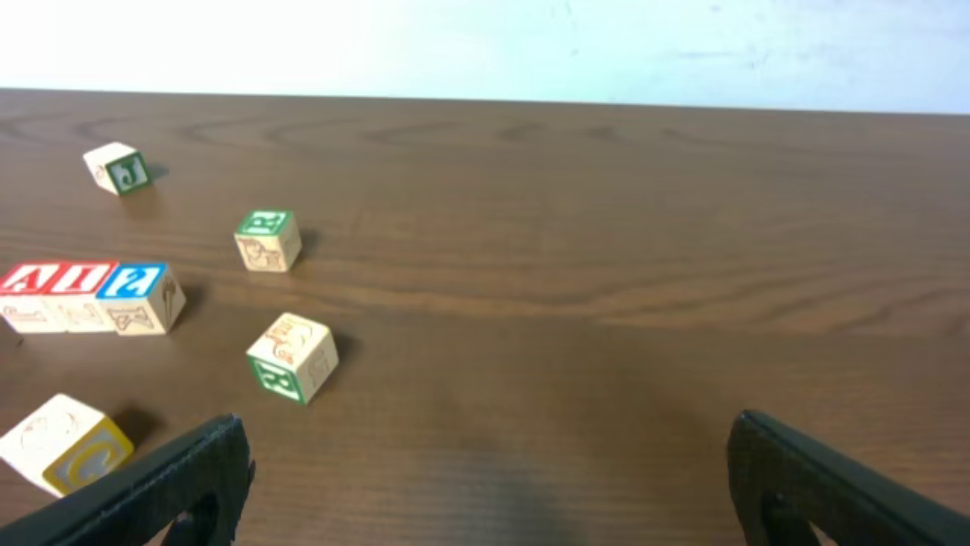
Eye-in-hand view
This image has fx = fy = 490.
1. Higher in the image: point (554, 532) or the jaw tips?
the jaw tips
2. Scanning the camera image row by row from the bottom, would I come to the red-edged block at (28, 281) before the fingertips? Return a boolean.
false
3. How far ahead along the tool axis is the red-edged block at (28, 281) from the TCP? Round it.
18 cm
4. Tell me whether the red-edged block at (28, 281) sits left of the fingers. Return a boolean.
true
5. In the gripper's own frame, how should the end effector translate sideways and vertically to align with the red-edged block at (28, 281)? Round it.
left 26 cm, down 5 cm
